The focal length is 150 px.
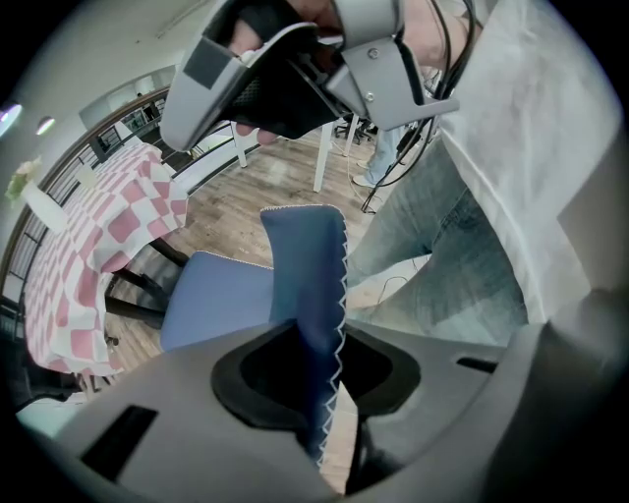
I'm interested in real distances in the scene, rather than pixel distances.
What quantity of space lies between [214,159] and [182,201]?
1323mm

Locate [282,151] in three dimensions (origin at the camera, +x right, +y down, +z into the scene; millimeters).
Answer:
(-389, -1230, 1659)

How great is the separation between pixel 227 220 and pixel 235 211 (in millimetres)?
103

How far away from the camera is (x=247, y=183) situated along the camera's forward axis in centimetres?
130.2

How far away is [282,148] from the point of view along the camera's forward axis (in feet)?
5.566

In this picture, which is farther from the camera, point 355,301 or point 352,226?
point 352,226

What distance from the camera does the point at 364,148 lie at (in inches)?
77.24

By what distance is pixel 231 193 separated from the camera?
122.0cm

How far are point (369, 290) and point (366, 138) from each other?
2.699 meters

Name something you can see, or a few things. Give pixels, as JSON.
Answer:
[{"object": "blue backrest", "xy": [310, 275]}]

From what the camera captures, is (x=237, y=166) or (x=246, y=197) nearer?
(x=246, y=197)

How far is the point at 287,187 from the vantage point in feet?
4.330

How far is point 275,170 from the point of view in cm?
144.1

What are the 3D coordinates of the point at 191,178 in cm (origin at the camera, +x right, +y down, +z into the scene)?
(-126.0, -73.2, 119.0)

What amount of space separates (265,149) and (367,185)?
1338 mm

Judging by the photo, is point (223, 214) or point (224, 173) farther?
point (224, 173)

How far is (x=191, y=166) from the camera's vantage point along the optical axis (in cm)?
124.8

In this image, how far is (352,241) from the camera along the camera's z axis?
1.100 meters
